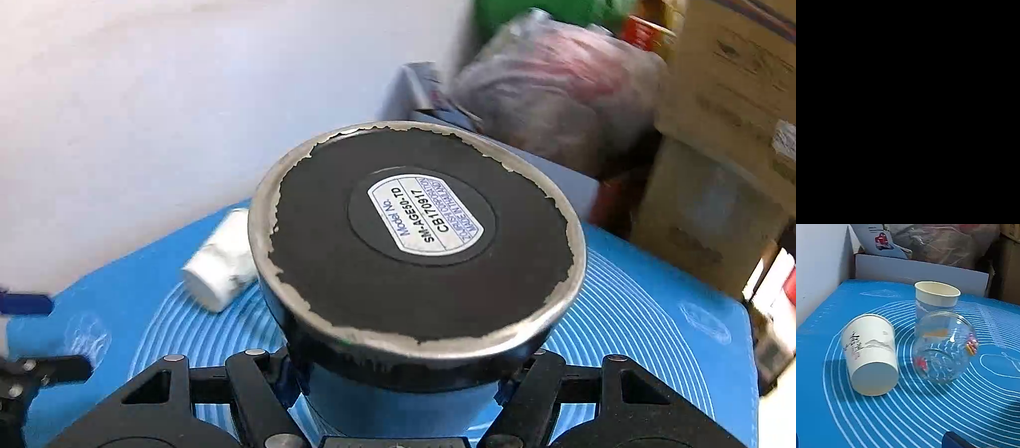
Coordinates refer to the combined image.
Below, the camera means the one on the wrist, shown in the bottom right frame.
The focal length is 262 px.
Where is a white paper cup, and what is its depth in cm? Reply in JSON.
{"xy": [870, 361], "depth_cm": 26.8}
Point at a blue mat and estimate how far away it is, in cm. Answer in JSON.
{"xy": [870, 441], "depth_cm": 24.3}
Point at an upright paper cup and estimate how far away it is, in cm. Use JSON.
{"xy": [935, 301], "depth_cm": 35.9}
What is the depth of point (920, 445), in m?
0.24
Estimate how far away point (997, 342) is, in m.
0.43
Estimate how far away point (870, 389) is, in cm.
28.6
